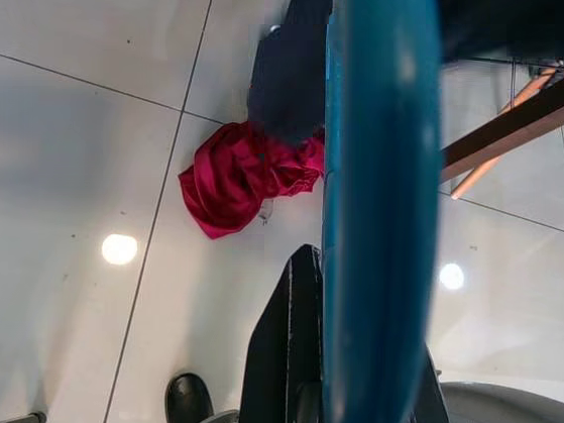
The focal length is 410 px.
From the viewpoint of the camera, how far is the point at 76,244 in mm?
674

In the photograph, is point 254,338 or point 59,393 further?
point 59,393

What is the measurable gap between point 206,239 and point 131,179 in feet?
0.548

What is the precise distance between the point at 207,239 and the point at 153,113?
0.260 meters

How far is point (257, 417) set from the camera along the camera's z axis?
0.218ft

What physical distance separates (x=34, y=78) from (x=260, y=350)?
822mm

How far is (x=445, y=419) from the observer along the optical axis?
0.066 metres

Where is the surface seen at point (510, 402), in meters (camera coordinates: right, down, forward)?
(0.142, 0.119, 0.252)

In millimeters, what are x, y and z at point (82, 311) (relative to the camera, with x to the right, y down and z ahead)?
(-308, 154, 654)

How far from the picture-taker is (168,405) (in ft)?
2.112

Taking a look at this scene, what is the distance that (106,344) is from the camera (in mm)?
653

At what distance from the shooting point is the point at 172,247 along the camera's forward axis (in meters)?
0.723

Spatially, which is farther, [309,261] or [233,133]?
[233,133]

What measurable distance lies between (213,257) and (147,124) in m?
0.276

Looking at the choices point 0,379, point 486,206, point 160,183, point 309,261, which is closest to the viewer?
point 309,261

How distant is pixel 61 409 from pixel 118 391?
0.077 meters

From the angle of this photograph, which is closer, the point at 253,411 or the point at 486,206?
the point at 253,411

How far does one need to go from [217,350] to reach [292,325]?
0.673 m

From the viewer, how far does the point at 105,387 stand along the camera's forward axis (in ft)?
2.104

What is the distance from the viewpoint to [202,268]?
2.400 feet

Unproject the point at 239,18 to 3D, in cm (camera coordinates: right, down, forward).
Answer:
(-9.4, -43.4, 92.0)

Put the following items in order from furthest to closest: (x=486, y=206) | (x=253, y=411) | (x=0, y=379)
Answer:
1. (x=486, y=206)
2. (x=0, y=379)
3. (x=253, y=411)

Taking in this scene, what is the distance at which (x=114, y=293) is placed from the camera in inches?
26.57
